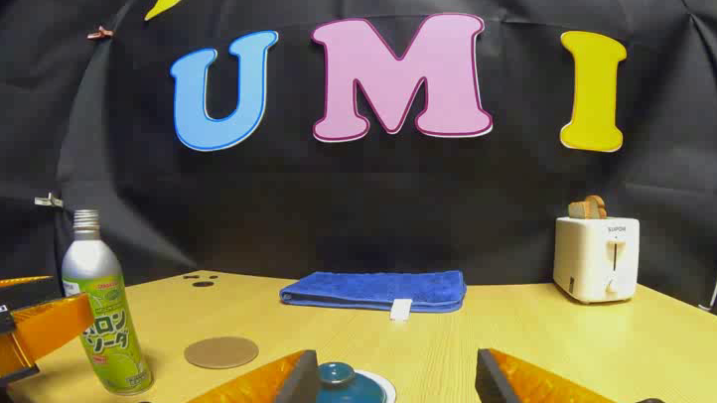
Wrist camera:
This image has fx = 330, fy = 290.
Operator: What distance separates the point at (327, 390) from the camera? (in millimeters)
Robot: Depth: 166 mm.
Operator: How much farther into the scene does the point at (384, 215) lie than the point at (589, 254)? (in millimeters)
Robot: Roughly 261 mm.
Operator: Measure how far the point at (412, 374) and the point at (156, 158) are from each other. (in millimeters)
Robot: My estimate is 890 mm.
Operator: If you stretched a string from the point at (384, 215) straight to the point at (327, 390), how long would it be? (in millimeters)
Robot: It's about 549 mm.
Operator: Let me know the depth of the point at (156, 158). (in millimeters)
Robot: That's 783 mm.
Operator: For this photo, is the point at (257, 326) or the point at (260, 287) closer to the camera?
Robot: The point at (257, 326), by the look of it.
